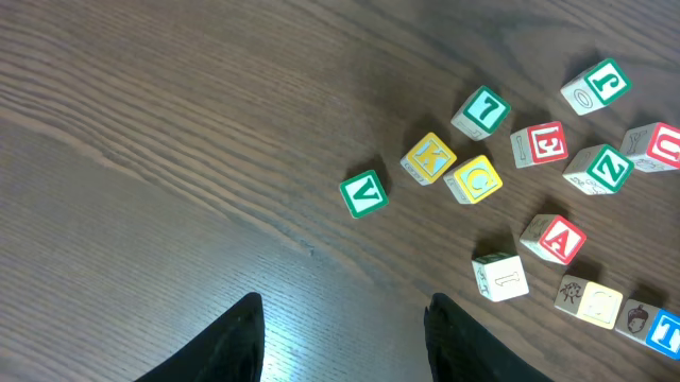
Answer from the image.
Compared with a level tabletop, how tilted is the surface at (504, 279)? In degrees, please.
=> 2 degrees
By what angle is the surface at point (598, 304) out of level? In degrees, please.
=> 2 degrees
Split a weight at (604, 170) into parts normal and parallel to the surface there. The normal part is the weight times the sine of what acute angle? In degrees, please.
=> 89 degrees
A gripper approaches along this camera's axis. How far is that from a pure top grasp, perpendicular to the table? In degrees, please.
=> 3 degrees
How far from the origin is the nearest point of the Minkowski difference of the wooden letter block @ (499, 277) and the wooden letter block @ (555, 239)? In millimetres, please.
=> 17 millimeters
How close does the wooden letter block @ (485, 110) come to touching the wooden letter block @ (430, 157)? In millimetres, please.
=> 26 millimeters
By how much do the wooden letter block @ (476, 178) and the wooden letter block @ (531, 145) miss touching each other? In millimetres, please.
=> 29 millimeters
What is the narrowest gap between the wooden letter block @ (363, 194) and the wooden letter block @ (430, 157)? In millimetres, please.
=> 25 millimeters
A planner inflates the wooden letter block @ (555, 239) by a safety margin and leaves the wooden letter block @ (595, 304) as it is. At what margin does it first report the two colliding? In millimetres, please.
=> 18 millimeters
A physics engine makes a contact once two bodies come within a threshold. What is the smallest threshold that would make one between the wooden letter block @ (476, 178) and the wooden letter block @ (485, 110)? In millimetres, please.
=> 17 millimeters
